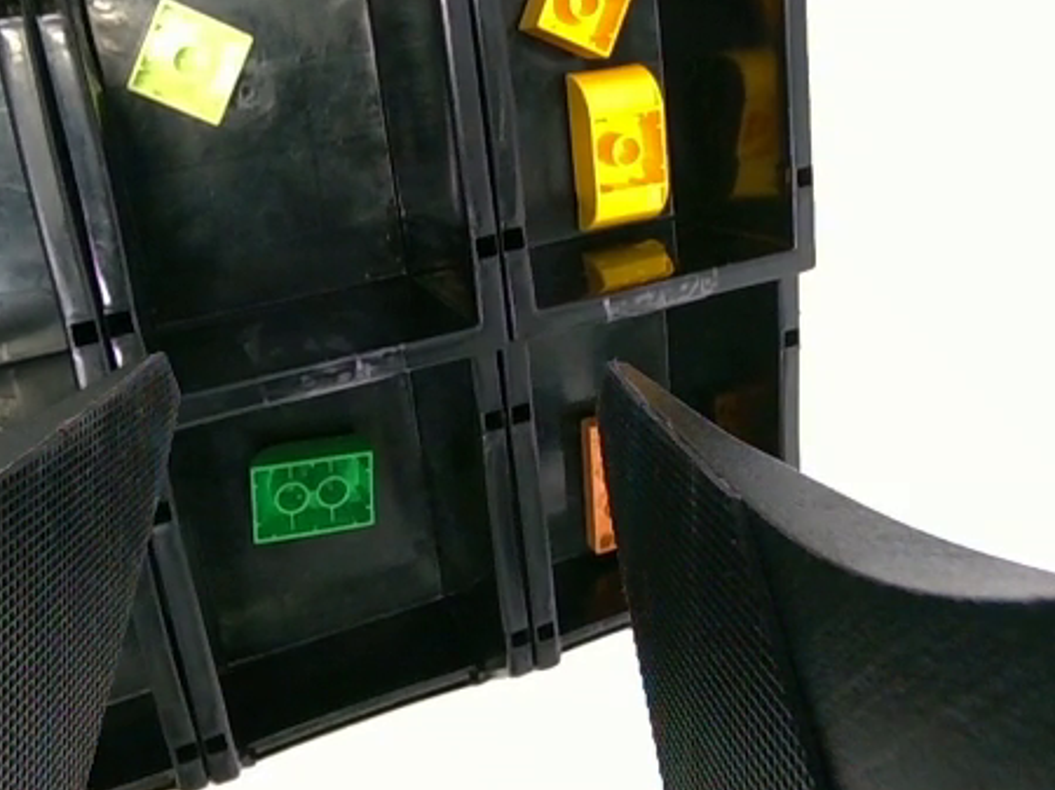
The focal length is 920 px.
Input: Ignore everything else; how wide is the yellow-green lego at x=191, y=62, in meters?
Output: Around 0.032 meters
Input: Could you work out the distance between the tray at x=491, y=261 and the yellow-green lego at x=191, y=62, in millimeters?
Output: Around 119 millimeters
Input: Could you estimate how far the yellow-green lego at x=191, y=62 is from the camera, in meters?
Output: Around 0.302 meters
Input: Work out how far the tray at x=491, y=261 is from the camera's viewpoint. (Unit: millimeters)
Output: Around 290 millimeters
